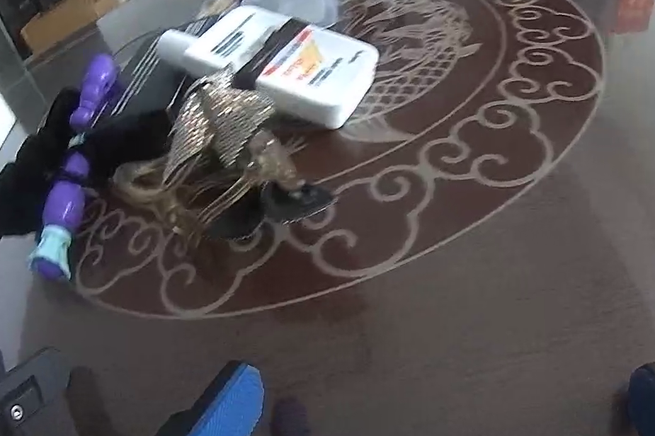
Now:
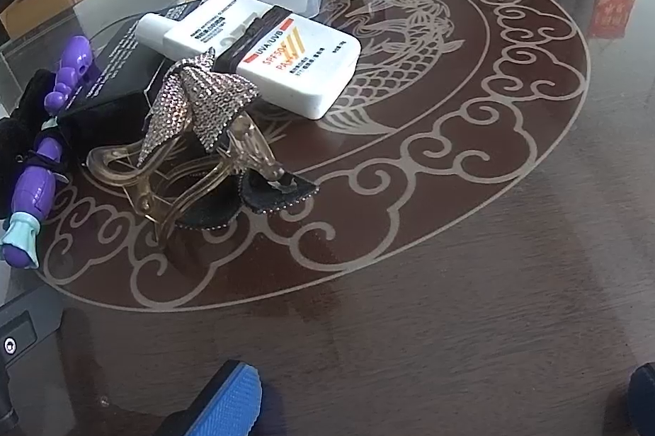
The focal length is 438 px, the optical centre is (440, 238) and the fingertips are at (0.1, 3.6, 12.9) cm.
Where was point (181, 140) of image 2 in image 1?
[204, 156]
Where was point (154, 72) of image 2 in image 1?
[176, 88]
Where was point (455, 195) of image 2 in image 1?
[473, 200]
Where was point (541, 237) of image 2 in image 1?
[557, 239]
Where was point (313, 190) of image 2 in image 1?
[333, 199]
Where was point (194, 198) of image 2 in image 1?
[219, 210]
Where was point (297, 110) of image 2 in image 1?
[317, 120]
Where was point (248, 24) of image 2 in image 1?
[266, 38]
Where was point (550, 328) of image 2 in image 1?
[567, 329]
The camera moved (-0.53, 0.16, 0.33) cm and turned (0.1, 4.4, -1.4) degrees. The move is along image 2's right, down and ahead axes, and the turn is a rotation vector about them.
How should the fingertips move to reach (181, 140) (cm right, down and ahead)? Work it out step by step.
Same point in image 1: (204, 156)
Lens distortion: too large to triangulate
Depth by eye ≈ 15.6 cm
Right of the camera ≈ -10.8 cm
Down from the camera ≈ -4.1 cm
From the fingertips = (right, down, depth) − fingertips = (-10.8, -4.1, 15.6) − (0.1, 3.6, 12.9) = (-10.9, -7.7, 2.7) cm
Between the fingers? no
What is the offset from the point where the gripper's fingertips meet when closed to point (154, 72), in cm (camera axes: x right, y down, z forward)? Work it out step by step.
Same point in image 1: (176, 88)
Lens distortion: too large to triangulate
Depth by eye ≈ 16.4 cm
Right of the camera ≈ -13.6 cm
Down from the camera ≈ -7.9 cm
From the fingertips = (right, down, depth) − fingertips = (-13.6, -7.9, 16.4) − (0.1, 3.6, 12.9) = (-13.7, -11.5, 3.5) cm
Between the fingers? no
